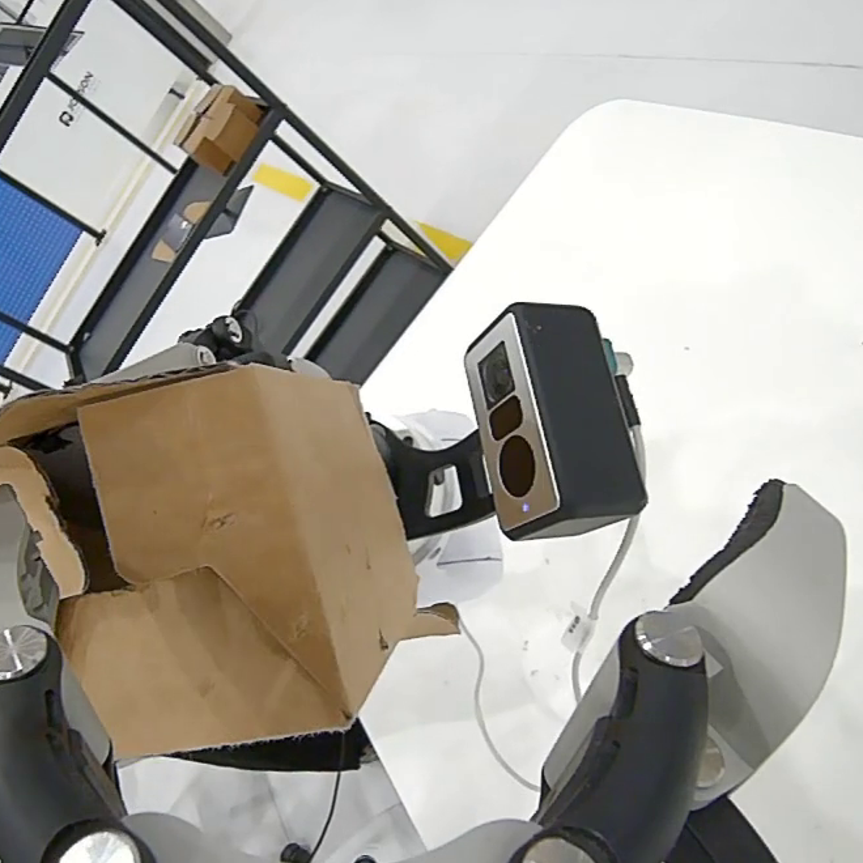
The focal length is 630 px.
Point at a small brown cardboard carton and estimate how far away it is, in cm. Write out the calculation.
Location: (239, 598)
Opposite edges: (88, 386), (142, 754)
Apparent size = sqrt((142 - 88)^2 + (754 - 386)^2) = 372 px
Real size ≈ 8.3 cm
Depth = focal length * real size / apparent size = 630 * 8.3 / 372 = 14.1 cm
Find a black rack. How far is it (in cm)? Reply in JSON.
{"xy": [402, 281], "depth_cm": 164.6}
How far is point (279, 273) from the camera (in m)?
1.769
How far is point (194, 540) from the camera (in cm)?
13.2
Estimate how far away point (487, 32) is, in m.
2.099
